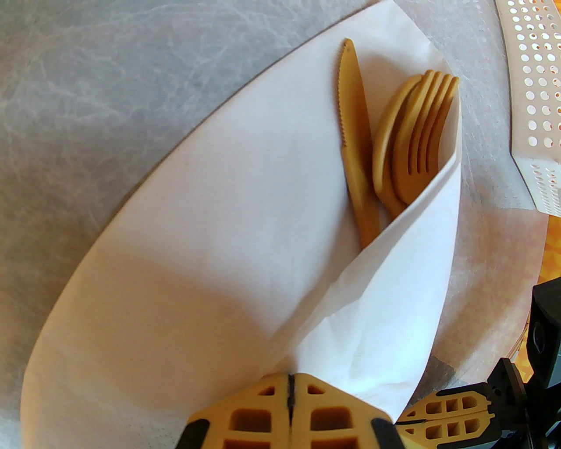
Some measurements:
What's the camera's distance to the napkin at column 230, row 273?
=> Looks like 7.5 cm.
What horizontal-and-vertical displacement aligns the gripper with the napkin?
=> Move the gripper 0.8 cm left and 3.9 cm up.
